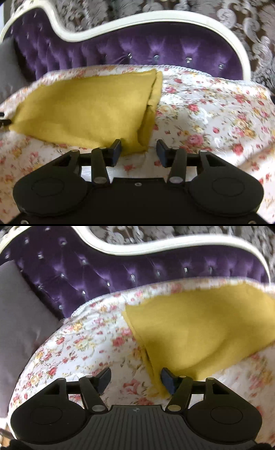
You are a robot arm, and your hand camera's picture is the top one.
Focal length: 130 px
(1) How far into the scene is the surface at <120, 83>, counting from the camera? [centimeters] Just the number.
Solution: 27.9
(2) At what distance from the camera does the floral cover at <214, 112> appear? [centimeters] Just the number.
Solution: 20.4
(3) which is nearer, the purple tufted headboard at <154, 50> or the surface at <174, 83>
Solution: surface at <174, 83>
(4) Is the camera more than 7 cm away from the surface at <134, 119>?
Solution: yes
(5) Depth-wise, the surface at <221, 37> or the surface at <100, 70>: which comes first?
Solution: surface at <221, 37>
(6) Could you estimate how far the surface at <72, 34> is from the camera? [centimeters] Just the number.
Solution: 43.7
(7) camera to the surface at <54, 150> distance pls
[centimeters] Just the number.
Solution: 15.3
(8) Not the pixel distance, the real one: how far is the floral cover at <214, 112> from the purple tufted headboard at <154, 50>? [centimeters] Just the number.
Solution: 23.9
